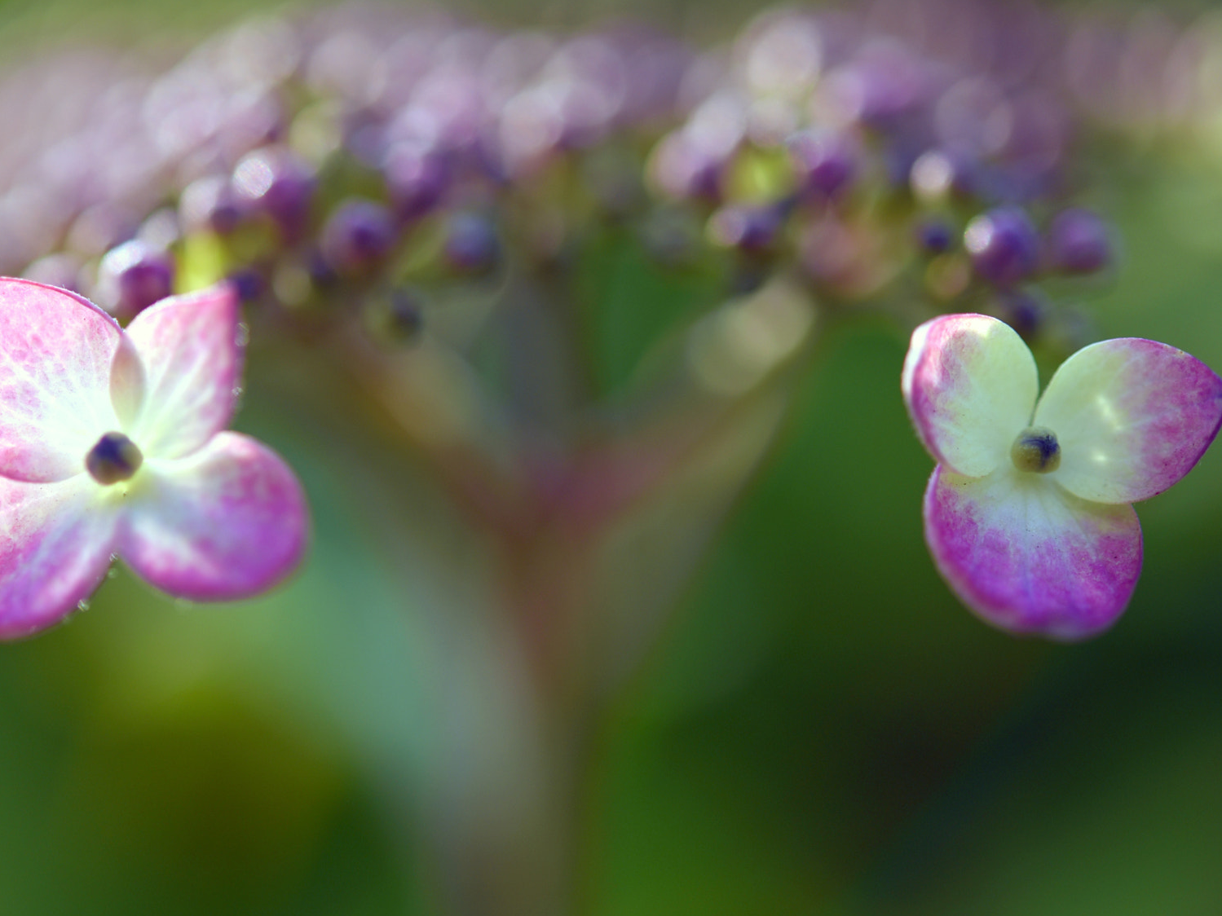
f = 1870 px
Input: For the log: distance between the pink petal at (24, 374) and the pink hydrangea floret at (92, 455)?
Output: 0.008 m
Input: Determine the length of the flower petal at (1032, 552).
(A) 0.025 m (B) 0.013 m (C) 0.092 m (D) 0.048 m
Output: (B)
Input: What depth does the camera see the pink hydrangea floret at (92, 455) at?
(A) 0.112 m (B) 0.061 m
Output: (A)
